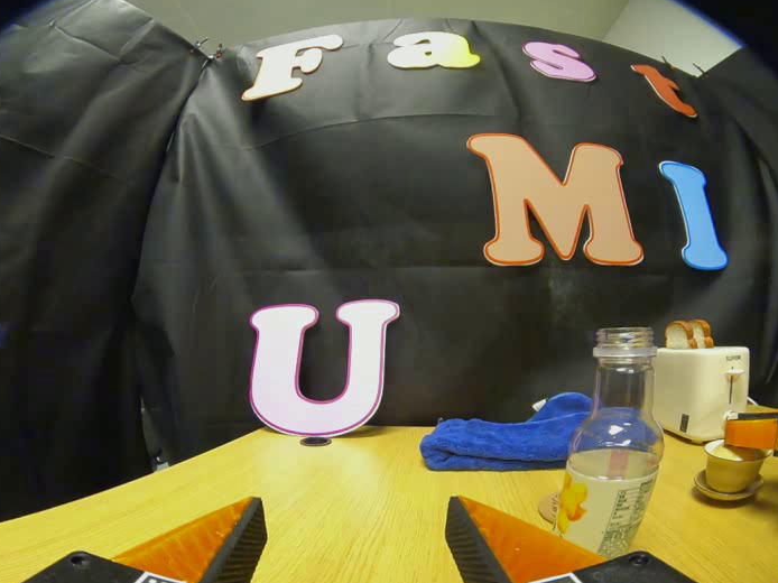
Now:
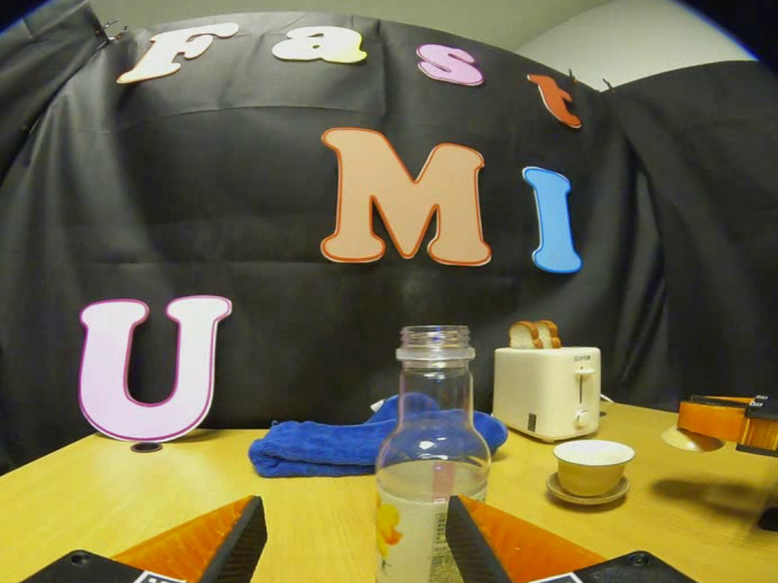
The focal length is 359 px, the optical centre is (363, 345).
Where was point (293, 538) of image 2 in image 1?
hidden
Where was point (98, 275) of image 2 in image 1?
[265, 281]
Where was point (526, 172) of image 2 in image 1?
[662, 166]
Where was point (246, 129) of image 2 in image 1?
[390, 139]
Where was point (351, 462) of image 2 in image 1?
[517, 457]
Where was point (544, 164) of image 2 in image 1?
[677, 157]
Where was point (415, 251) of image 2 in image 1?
[572, 252]
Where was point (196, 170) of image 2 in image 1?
[351, 181]
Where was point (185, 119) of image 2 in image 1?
[327, 132]
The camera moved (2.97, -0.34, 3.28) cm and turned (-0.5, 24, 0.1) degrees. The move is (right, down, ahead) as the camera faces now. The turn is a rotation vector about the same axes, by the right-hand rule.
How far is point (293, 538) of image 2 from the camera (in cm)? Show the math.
Match in image 1: hidden, so can't triangulate
Depth ≈ 25.4 cm
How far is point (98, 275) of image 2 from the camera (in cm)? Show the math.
Match in image 1: (265, 281)
Lens distortion: too large to triangulate
Depth ≈ 58.8 cm
